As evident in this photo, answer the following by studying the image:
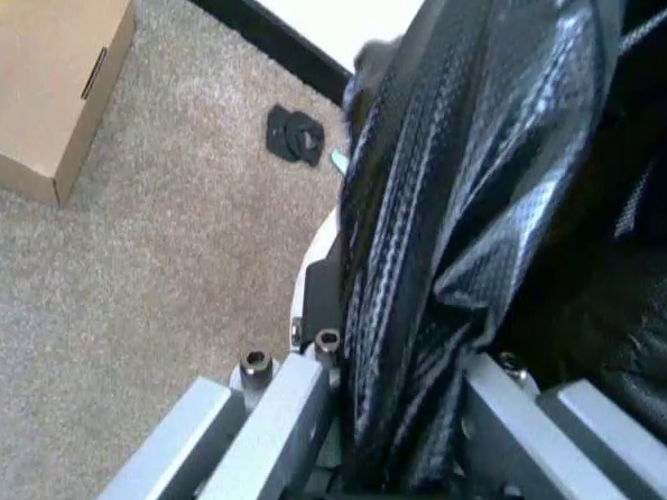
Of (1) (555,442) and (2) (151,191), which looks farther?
(2) (151,191)

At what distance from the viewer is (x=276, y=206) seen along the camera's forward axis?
47.3cm

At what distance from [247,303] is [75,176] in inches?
7.77

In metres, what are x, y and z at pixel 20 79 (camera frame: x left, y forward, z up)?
(0.268, 0.304, 0.110)

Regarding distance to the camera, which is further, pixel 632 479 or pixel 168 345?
pixel 168 345

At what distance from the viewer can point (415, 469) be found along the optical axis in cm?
8.2

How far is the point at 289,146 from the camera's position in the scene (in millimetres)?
504

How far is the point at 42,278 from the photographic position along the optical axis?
32.5cm

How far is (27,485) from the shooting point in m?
0.287

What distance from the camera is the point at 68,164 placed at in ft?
1.074

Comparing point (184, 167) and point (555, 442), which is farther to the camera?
point (184, 167)

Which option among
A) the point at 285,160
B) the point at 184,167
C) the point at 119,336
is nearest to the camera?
the point at 119,336

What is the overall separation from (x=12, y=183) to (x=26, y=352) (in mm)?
113

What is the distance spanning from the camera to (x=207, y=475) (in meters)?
0.070

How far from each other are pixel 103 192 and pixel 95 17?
0.417 feet

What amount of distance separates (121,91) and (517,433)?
0.457 meters

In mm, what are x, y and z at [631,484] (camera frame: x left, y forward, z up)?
(-52, 64, -31)

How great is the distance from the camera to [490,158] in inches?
2.84

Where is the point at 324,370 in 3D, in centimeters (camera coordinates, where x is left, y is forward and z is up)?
(0.2, 8.4, -2.1)

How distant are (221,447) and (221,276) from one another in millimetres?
357

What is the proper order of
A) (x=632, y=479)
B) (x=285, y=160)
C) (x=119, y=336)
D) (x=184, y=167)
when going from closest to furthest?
(x=632, y=479) < (x=119, y=336) < (x=184, y=167) < (x=285, y=160)

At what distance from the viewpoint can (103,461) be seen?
0.316m

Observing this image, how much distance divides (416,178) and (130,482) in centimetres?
6.6
